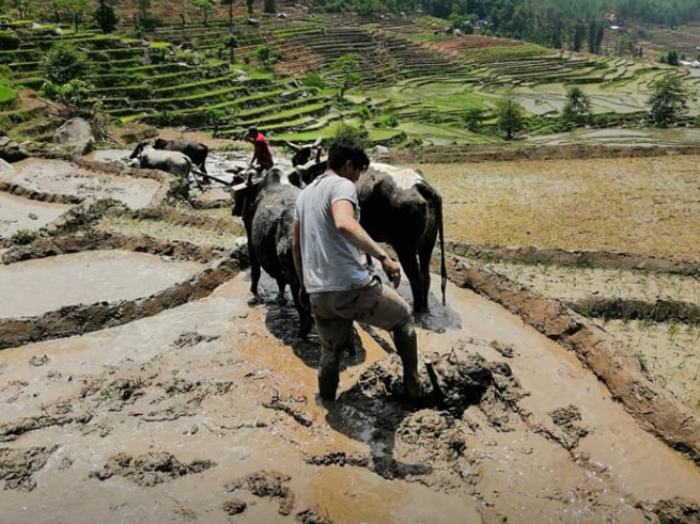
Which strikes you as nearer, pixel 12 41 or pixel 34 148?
pixel 12 41

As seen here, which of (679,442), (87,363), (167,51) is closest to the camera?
(679,442)

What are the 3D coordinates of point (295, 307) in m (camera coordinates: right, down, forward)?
(-0.56, 0.47, 6.21)

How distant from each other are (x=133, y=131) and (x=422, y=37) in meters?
50.6

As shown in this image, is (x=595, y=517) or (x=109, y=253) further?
(x=109, y=253)

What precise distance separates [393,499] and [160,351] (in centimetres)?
275

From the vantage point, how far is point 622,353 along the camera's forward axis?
5.01m

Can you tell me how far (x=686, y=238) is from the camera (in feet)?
26.0

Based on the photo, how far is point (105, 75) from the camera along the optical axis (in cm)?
924

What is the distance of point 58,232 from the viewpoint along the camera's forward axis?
9508 mm

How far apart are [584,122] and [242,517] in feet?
70.8

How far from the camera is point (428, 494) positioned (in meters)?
3.42

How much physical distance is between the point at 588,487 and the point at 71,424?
10.7ft

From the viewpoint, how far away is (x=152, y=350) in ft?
17.5

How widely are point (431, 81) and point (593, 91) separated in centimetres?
1520

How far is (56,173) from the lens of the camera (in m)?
14.6

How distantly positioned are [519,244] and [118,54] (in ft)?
21.3

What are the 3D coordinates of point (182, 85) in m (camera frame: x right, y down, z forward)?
(-3.87, -4.06, 13.95)

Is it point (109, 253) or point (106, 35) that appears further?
point (109, 253)

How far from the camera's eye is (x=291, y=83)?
36.5 metres

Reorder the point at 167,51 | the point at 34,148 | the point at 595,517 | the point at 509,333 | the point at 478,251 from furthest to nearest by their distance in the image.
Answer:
the point at 34,148, the point at 167,51, the point at 478,251, the point at 509,333, the point at 595,517

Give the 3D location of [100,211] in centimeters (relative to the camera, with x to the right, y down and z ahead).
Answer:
(-442, -89, 1073)

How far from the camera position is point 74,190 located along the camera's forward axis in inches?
514
